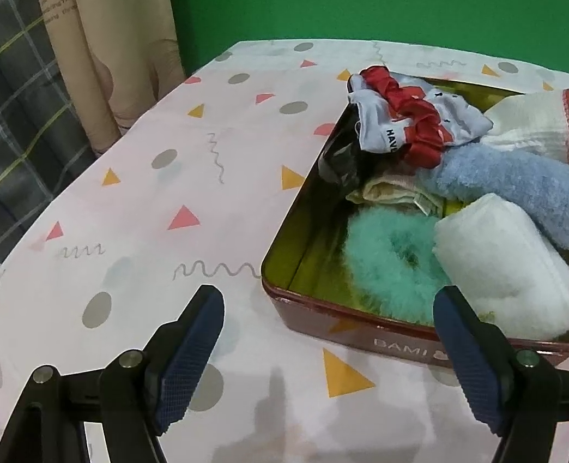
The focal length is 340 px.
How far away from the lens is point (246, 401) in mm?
177

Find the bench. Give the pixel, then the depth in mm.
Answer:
[112,212], 304 mm

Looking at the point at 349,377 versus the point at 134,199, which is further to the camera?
the point at 134,199

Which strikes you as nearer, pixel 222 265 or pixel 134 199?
pixel 222 265

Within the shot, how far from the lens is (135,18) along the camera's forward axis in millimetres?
422

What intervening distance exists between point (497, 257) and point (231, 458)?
0.577ft

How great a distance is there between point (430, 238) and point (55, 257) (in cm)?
33.2

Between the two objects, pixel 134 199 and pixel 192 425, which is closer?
pixel 192 425

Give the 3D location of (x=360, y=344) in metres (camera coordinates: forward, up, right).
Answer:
(0.176, -0.064, 0.041)

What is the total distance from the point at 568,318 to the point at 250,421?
0.176m

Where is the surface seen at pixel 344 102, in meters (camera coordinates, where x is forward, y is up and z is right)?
(0.344, 0.140, 0.064)

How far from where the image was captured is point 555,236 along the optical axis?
127mm

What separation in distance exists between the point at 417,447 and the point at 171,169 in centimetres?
31.5

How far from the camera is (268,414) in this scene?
0.171 meters

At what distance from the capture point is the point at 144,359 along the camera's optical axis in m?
0.079

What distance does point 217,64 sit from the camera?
19.45 inches

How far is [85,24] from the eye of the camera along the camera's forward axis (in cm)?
35.5

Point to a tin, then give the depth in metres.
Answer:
[385,338], 0.155 metres

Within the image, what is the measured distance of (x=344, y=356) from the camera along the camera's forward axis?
0.599 feet
